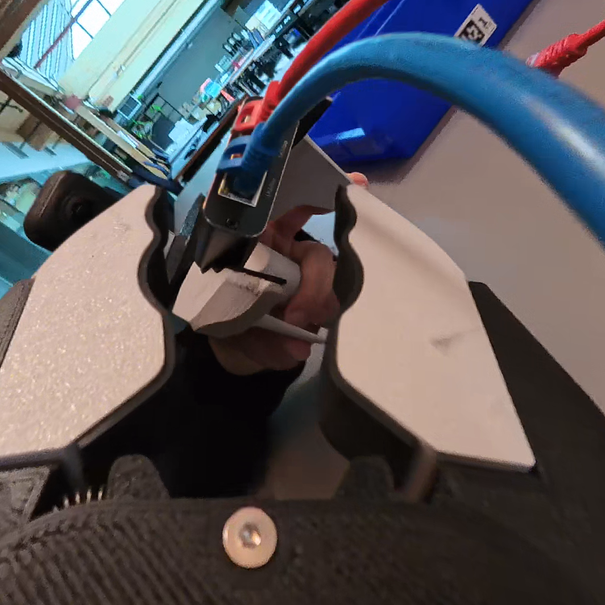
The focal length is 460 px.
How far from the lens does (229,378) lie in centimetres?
30.3

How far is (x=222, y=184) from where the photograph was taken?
0.448 ft

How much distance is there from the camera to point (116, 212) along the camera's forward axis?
105 millimetres

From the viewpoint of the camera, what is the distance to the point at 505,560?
0.057 m

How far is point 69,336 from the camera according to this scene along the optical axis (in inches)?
3.03

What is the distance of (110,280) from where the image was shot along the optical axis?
88 mm

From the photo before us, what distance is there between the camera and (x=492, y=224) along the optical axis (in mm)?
292

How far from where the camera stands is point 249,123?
138 millimetres
